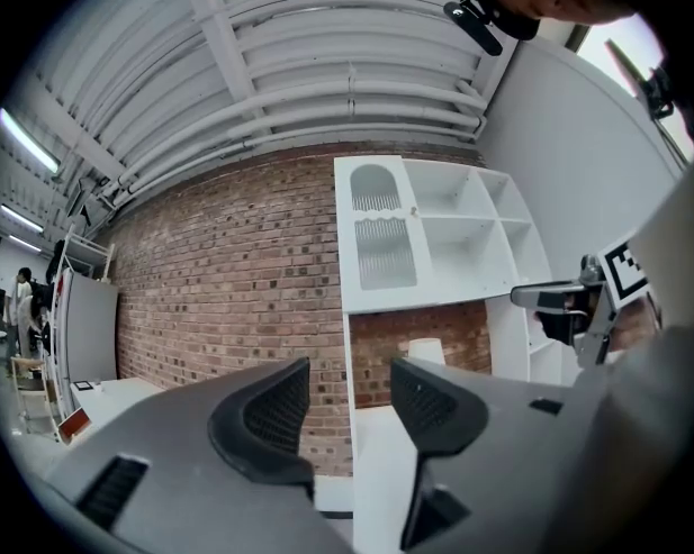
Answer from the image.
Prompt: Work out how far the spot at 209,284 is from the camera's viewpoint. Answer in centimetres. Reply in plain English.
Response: In camera coordinates, the spot at 209,284 has a depth of 87.4 centimetres.

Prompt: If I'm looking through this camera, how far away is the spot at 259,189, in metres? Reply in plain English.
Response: In this image, the depth of the spot at 259,189 is roughly 1.032 metres.

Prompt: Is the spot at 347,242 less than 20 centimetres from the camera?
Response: no

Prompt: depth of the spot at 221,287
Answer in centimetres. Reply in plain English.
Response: Measured from the camera, the spot at 221,287 is 86.8 centimetres away.

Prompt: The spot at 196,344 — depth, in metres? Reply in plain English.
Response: In camera coordinates, the spot at 196,344 has a depth of 0.789 metres.

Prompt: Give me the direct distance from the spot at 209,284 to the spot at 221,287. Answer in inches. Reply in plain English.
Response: From the spot at 209,284 to the spot at 221,287 it is 3.8 inches.

